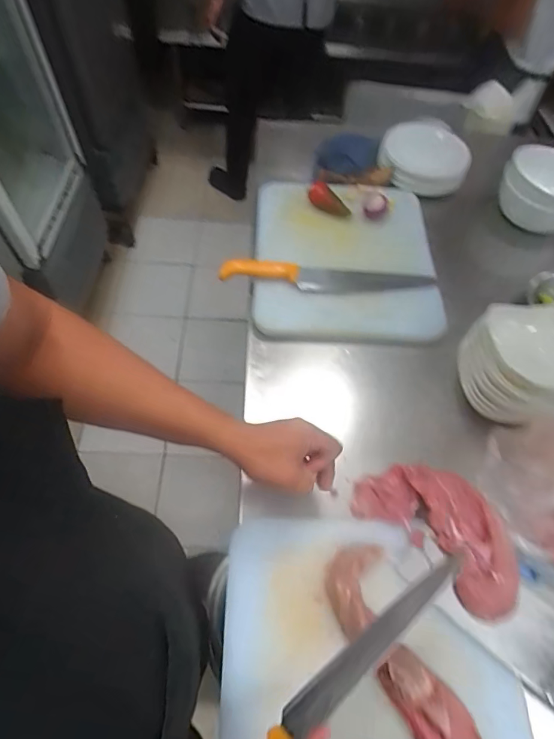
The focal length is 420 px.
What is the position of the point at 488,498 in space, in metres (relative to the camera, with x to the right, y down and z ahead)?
(0.285, 0.174, 0.567)

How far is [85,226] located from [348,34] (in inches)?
56.43

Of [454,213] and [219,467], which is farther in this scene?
[219,467]

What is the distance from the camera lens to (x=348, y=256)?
1014mm

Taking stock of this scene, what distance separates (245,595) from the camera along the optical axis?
505mm

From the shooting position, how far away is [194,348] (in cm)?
185.6

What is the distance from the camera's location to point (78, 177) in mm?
1491

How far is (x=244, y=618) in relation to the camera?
1.621 ft

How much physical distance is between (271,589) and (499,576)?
10.86 inches

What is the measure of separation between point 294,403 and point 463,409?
0.27 m

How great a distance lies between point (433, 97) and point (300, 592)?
1427 mm

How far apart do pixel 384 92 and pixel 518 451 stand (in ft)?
4.09

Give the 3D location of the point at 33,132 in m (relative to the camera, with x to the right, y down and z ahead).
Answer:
(-0.787, -0.766, 1.383)

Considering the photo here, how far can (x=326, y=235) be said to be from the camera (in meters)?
0.98

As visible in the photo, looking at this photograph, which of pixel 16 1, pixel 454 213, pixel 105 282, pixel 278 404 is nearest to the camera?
pixel 278 404

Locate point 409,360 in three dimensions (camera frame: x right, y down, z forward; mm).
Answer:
(228, -15, 724)

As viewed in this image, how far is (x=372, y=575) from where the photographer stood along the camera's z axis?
0.51m

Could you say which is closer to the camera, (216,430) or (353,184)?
(216,430)

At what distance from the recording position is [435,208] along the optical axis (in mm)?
998

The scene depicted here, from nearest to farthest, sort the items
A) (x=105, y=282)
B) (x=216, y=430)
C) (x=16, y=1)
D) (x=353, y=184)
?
1. (x=216, y=430)
2. (x=353, y=184)
3. (x=16, y=1)
4. (x=105, y=282)

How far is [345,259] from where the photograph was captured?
40.44 inches

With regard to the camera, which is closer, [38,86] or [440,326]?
[440,326]

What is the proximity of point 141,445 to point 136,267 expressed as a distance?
0.83m
